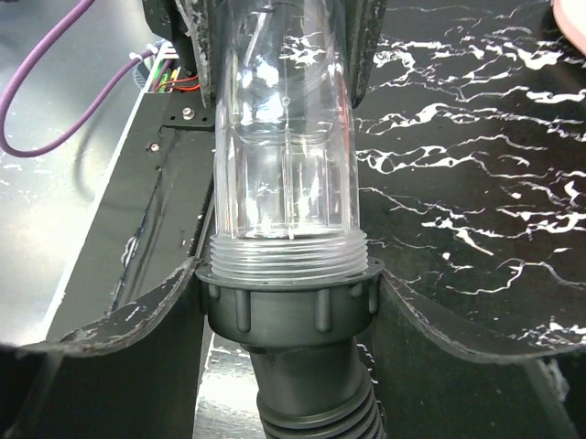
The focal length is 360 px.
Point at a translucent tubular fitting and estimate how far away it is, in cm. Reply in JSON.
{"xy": [287, 221], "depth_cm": 10.9}
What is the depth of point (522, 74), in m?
0.38
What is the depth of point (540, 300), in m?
0.29
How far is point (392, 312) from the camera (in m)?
0.11
